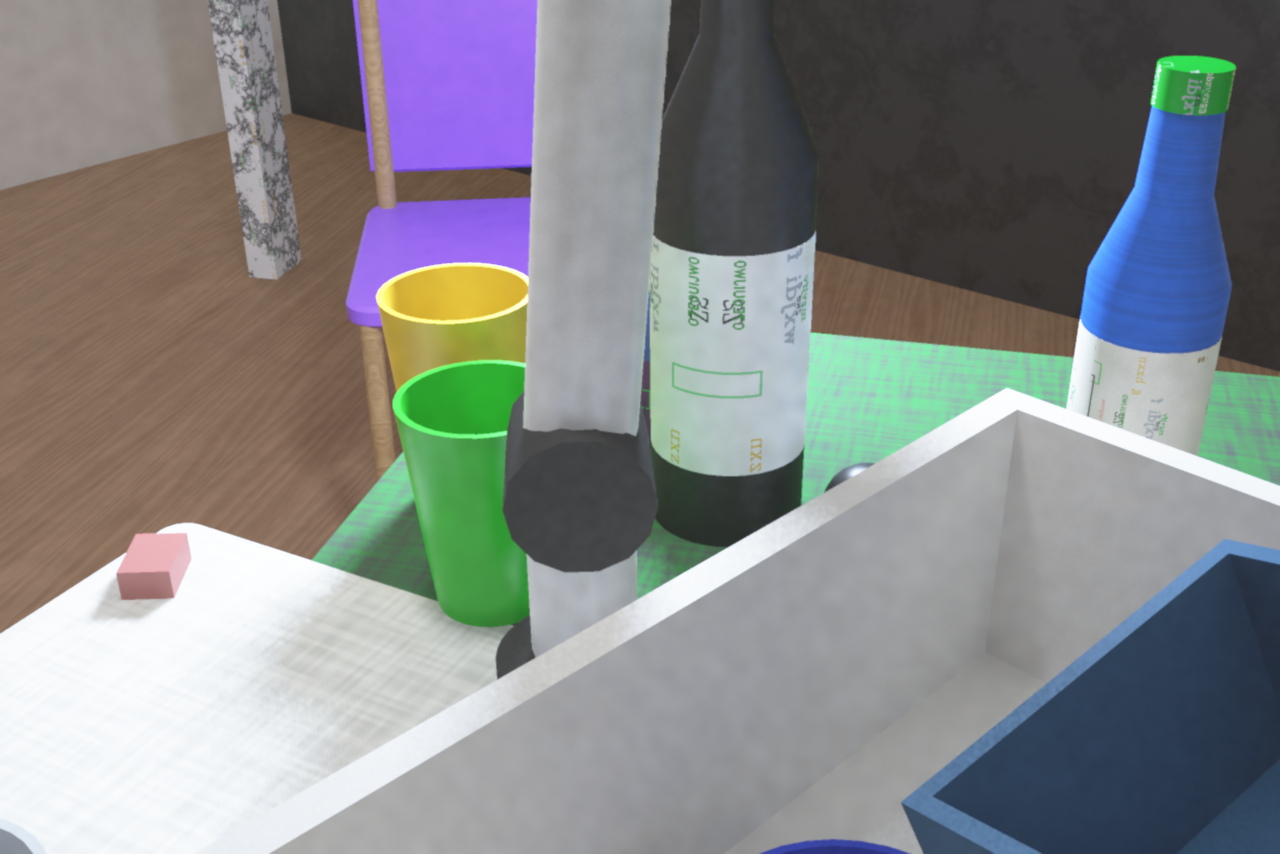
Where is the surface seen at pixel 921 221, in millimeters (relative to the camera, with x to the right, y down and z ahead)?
(608, -444, 2998)

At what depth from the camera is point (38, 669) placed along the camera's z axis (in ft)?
1.947

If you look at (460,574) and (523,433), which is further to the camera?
(460,574)

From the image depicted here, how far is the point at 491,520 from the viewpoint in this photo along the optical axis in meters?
0.584

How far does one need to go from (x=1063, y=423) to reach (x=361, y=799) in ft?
1.004

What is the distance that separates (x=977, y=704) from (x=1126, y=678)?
18.2 centimetres

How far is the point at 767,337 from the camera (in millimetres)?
625

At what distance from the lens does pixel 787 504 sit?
0.677m

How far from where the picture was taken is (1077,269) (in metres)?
2.805

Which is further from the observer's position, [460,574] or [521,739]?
[460,574]

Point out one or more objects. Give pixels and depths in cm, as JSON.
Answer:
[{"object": "cup", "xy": [465, 486], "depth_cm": 57.4}]

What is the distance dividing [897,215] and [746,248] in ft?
8.243

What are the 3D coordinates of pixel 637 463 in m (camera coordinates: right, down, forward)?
(-0.001, 0.013, 0.476)

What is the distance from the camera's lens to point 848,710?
1.716 ft

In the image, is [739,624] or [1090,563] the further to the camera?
[1090,563]

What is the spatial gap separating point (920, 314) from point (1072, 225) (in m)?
0.345

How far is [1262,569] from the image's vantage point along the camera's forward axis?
392mm

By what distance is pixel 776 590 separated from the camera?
0.459 m
